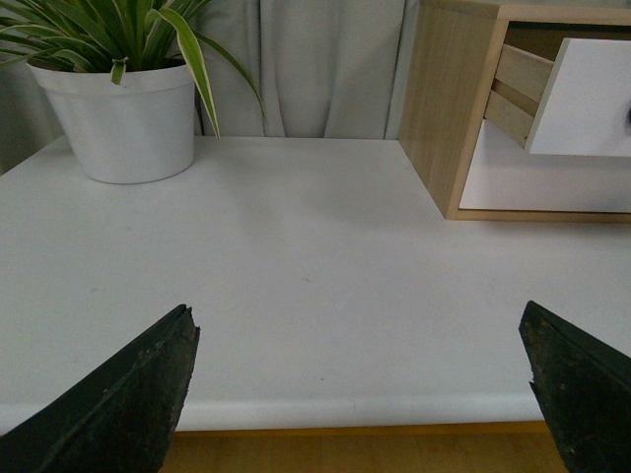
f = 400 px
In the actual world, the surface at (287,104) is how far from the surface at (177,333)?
580 millimeters
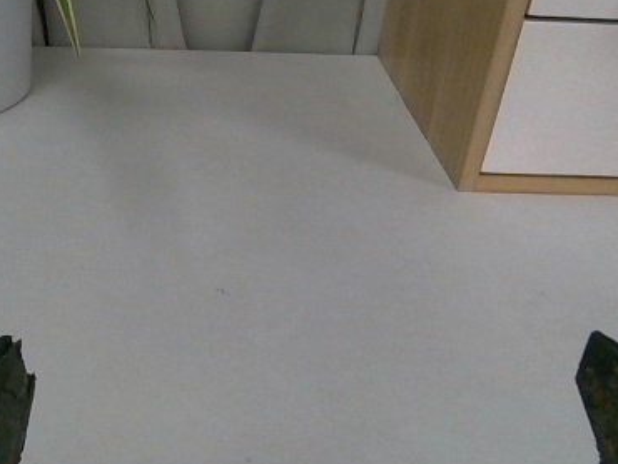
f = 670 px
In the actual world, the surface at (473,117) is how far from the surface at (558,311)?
135 millimeters
